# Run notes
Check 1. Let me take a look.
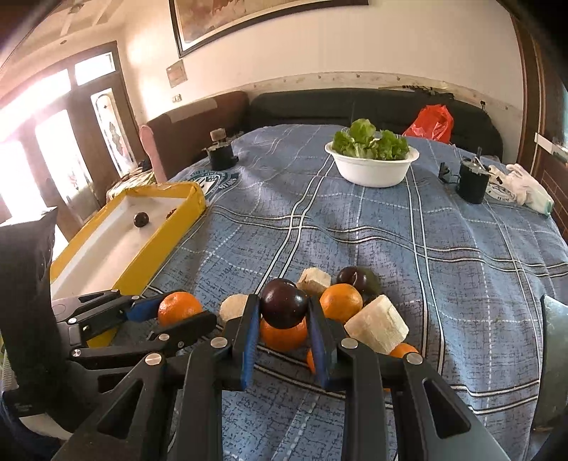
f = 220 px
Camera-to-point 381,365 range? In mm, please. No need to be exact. 65 millimeters
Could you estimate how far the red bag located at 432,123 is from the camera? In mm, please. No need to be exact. 679 millimeters
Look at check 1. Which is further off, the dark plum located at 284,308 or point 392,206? point 392,206
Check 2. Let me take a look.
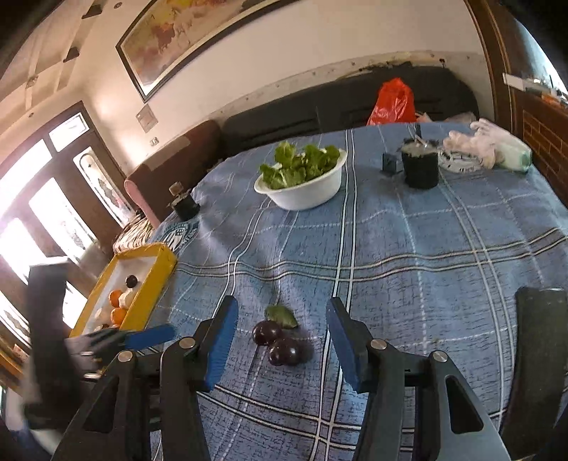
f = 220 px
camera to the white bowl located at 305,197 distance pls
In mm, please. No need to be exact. 298 millimeters
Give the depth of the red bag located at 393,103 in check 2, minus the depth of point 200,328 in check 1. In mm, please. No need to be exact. 545 millimeters
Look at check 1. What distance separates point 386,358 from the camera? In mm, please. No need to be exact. 68 millimeters
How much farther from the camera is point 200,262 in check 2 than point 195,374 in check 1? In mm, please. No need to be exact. 288 millimeters
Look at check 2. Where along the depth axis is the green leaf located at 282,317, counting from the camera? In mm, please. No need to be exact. 210 millimeters
